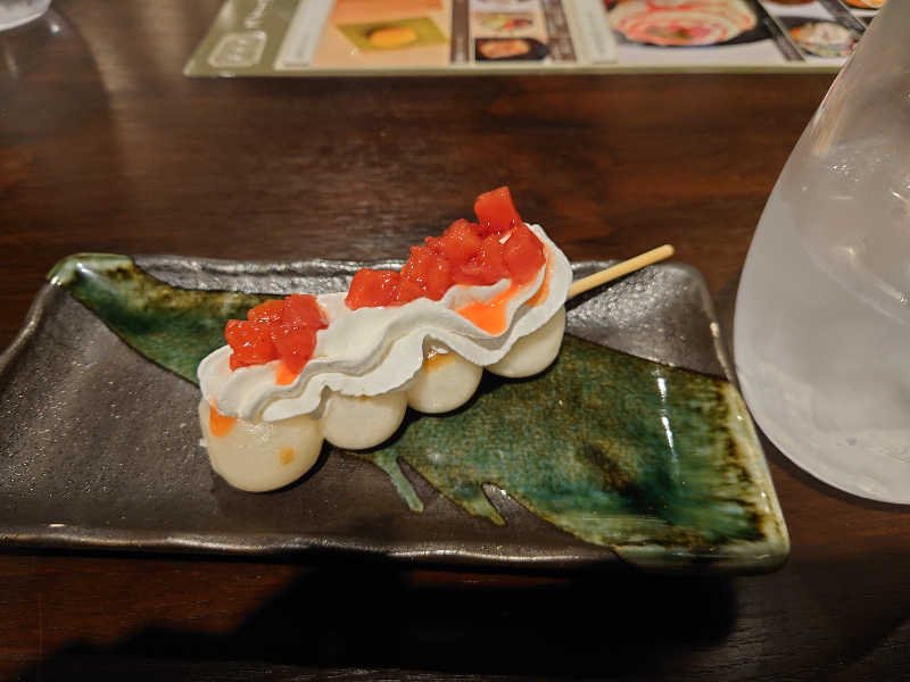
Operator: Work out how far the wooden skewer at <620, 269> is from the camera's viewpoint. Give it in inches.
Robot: 10.5 in.
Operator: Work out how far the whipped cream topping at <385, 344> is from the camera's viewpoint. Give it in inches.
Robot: 8.9 in.
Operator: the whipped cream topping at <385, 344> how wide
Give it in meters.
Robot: 0.027 m.
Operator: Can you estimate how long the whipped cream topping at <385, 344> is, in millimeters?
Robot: 94 mm.
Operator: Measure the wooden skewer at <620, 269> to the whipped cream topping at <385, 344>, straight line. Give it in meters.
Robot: 0.081 m.
